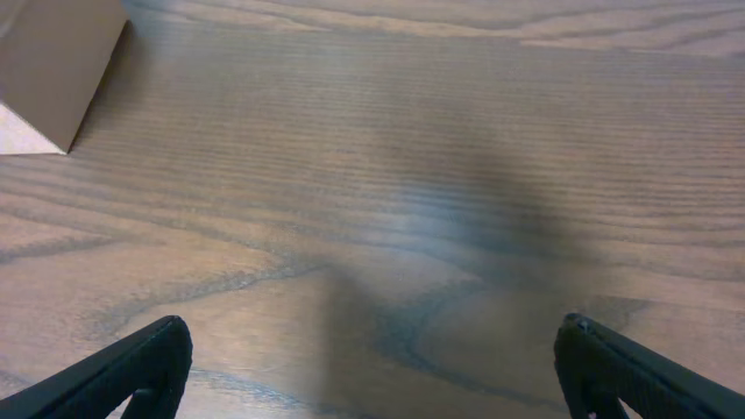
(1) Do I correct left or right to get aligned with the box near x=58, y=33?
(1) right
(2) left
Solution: 2
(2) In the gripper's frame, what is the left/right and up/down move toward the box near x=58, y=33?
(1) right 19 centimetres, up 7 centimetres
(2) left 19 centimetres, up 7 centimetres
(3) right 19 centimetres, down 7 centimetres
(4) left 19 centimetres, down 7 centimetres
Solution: 2
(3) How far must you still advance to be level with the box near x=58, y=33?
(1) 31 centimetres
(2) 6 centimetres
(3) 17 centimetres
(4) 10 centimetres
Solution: 3
